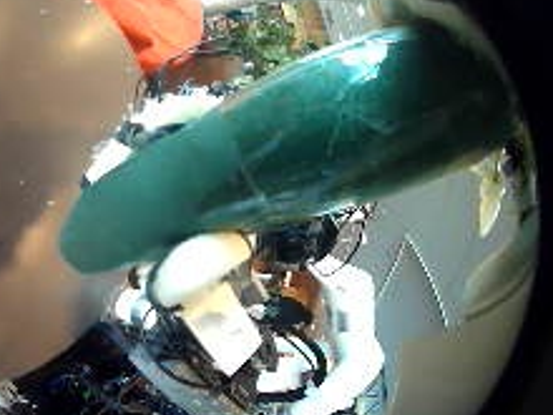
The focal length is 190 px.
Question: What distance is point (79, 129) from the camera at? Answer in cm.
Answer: 22.1 centimetres.

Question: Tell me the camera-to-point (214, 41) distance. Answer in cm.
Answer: 212.1 centimetres.

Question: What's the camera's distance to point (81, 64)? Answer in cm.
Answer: 19.3 centimetres.

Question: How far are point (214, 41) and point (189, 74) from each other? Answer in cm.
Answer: 94.5 centimetres.

